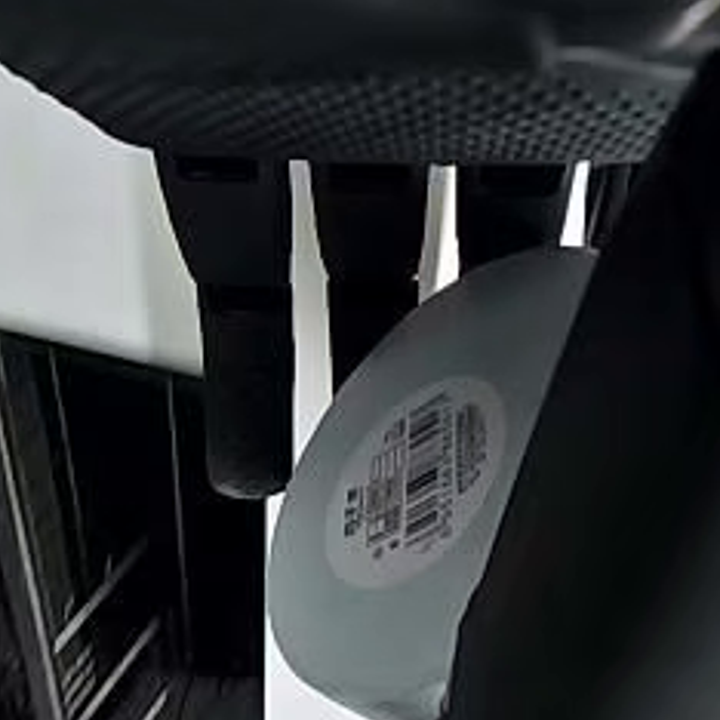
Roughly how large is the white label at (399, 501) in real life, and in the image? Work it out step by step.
True span ≈ 2.8 cm
Edge pixels: (336, 572), (495, 395)
Apparent span = √((495 − 336)² + (572 − 395)²) = 238 px
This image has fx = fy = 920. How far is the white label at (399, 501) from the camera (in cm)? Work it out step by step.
Distance = focal length × true span ÷ apparent span = 920 × 2.8 ÷ 238 = 10.8 cm
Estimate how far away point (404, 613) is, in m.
0.097
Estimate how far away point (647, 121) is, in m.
0.085
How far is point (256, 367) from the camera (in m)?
0.147
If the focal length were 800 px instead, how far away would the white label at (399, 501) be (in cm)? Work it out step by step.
Distance = focal length × true span ÷ apparent span = 800 × 2.8 ÷ 238 = 9.4 cm
